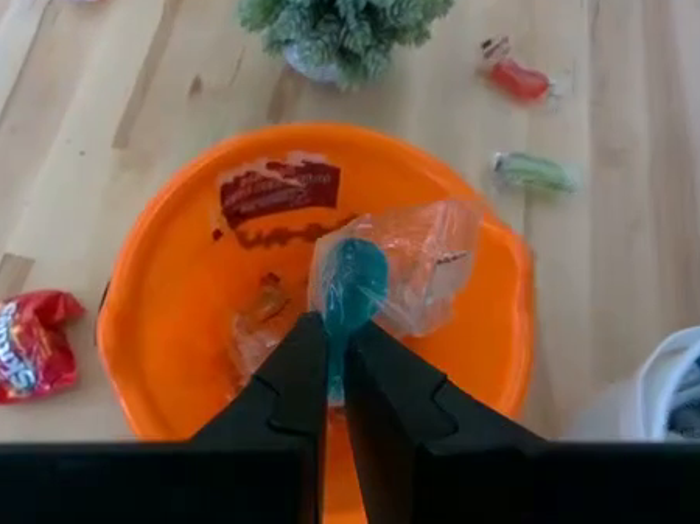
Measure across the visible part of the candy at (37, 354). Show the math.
Actual size ≈ 6.3 cm
Opposite edges: (33, 293), (40, 395)
Apparent size = √((40 - 33)² + (395 - 293)²) = 102 px
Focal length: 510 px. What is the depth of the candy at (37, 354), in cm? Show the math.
Depth = focal length × actual size / apparent size = 510 × 6.3 / 102 = 31.5 cm
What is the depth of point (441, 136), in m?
0.381
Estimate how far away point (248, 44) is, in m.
0.412
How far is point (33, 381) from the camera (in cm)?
30.1
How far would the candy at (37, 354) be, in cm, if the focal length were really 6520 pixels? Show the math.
Depth = focal length × actual size / apparent size = 6520 × 6.3 / 102 = 402.7 cm
